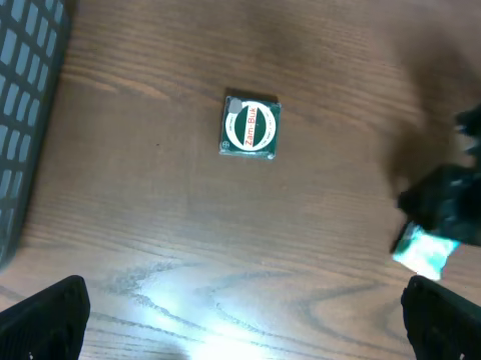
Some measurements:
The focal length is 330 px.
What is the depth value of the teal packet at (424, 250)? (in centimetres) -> 36.2 cm
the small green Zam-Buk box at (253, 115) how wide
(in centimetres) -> 6.1 cm
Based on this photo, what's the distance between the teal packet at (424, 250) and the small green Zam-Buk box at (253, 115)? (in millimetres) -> 244 mm
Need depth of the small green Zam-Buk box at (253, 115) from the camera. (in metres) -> 0.363 m
